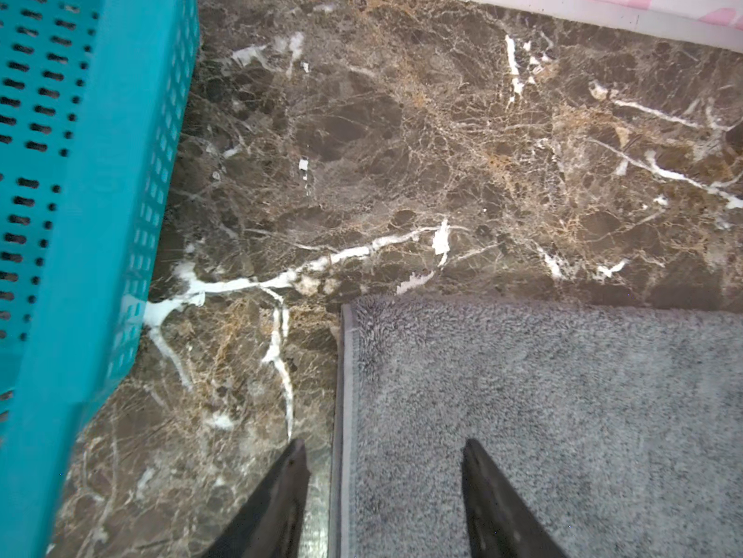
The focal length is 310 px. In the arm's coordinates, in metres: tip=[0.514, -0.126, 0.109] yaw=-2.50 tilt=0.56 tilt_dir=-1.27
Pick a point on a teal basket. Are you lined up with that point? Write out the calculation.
Teal basket: pixel (70, 76)
Going straight down, the gripper lands at: (349, 385)
Offset right in the image ≈ -0.143 m
Offset up in the image ≈ 0.154 m
Image right, in the arm's axes = (cos(yaw), sin(yaw)) = (cos(-2.50), sin(-2.50)) = (-0.801, -0.598)
Image up, in the arm's axes = (-sin(yaw), cos(yaw)) = (0.598, -0.801)
Move = offset right × image right + offset up × image up = -0.143 × (-0.801, -0.598) + 0.154 × (0.598, -0.801) = (0.207, -0.038) m
New position = tip + move = (0.514, -0.126) + (0.207, -0.038) = (0.721, -0.164) m
Length of the move = √(0.207² + (-0.038)²) = 0.210 m
Lined up (within 0.02 m)? 0.210 ≥ 0.02, so no
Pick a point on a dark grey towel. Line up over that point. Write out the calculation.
Dark grey towel: pixel (655, 423)
Going straight down, the gripper lands at: (349, 385)
Offset right in the image ≈ 0.200 m
Offset up in the image ≈ -0.032 m
Image right, in the arm's axes = (cos(yaw), sin(yaw)) = (cos(-2.50), sin(-2.50)) = (-0.801, -0.598)
Image up, in the arm's axes = (-sin(yaw), cos(yaw)) = (0.598, -0.801)
Move = offset right × image right + offset up × image up = 0.200 × (-0.801, -0.598) + (-0.032) × (0.598, -0.801) = (-0.179, -0.094) m
New position = tip + move = (0.514, -0.126) + (-0.179, -0.094) = (0.335, -0.220) m
Length of the move = √((-0.179)² + (-0.094)²) = 0.202 m
Lined up already (within 0.02 m)? 0.202 ≥ 0.02, so no
